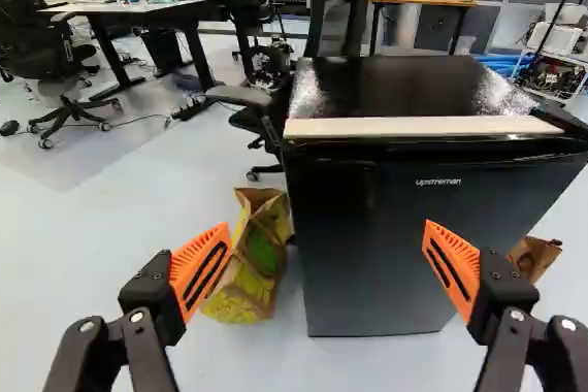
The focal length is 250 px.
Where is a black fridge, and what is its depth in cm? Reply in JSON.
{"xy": [398, 142], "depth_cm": 34.2}
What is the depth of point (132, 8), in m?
1.382
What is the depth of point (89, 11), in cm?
139.7
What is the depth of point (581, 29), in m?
1.888
